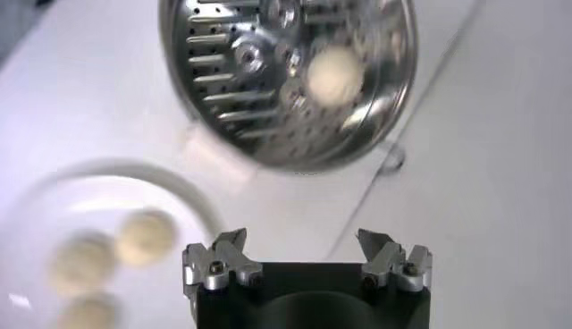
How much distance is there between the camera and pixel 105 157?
1.461ft

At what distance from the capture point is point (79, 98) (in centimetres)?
43.2

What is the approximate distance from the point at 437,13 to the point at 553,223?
0.60 m

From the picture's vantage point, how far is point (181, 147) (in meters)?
0.48

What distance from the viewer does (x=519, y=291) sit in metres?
0.71

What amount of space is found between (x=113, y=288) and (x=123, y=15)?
42.3cm

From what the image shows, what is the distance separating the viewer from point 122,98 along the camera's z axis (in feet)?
1.47

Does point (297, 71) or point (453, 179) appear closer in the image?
point (297, 71)

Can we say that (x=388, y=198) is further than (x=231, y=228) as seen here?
Yes

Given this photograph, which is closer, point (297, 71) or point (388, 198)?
point (297, 71)

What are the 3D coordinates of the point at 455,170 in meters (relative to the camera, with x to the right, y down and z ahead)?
(0.373, 0.010, 0.653)

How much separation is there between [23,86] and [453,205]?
810 millimetres

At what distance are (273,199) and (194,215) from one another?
138mm

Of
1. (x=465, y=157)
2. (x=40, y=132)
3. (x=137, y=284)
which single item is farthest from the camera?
(x=465, y=157)

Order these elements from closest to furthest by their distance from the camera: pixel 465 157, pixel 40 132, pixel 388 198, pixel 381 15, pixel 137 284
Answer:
pixel 381 15 < pixel 40 132 < pixel 137 284 < pixel 388 198 < pixel 465 157

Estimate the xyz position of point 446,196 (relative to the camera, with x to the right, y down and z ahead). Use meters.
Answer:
(0.350, 0.068, 0.648)

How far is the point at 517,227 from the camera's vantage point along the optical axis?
2.334ft

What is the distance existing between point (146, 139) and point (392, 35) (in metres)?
0.39

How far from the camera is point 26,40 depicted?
41.0cm

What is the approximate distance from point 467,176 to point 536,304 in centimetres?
38.2

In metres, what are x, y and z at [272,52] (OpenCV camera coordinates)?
(-0.022, -0.148, 0.381)

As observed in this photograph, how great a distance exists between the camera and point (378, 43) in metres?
0.39

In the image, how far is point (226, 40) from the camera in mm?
358
